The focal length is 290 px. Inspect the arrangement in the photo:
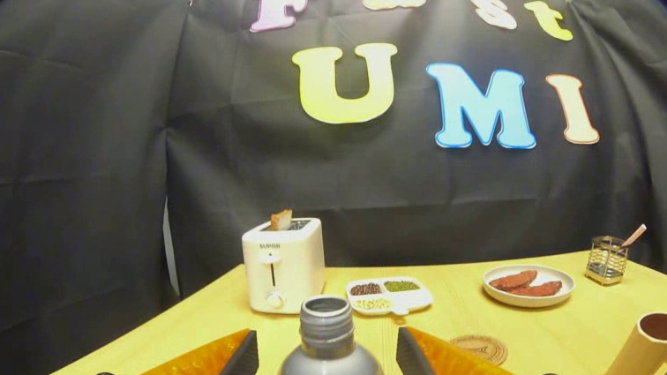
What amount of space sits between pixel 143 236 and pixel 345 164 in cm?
68.1

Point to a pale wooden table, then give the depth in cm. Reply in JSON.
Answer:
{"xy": [552, 332], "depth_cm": 28.4}

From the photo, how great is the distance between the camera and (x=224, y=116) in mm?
862

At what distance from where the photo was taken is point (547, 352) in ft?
0.79

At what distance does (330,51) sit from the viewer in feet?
2.75

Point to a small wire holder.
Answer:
(606, 259)

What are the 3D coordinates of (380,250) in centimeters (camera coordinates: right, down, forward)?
(13.3, 19.9, 78.3)

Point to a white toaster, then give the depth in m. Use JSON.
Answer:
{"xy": [283, 265], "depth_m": 0.450}

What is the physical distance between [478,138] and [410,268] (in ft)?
1.55

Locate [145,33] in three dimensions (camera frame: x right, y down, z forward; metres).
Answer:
(-0.678, -0.681, 0.743)

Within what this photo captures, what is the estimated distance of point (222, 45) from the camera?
887mm

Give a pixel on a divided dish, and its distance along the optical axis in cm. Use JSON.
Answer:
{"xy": [389, 296], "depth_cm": 50.7}

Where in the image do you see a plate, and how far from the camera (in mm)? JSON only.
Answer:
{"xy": [529, 284], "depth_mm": 467}

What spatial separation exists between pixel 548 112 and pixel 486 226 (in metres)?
0.51

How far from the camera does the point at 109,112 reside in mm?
663

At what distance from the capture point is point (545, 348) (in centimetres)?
25.1

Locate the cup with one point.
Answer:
[643, 356]

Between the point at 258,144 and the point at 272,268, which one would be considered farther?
the point at 258,144

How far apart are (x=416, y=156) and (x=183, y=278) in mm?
888

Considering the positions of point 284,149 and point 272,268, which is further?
point 284,149

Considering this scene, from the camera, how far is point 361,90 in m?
0.82

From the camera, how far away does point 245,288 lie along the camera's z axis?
23.67 inches

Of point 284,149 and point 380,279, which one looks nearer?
point 380,279
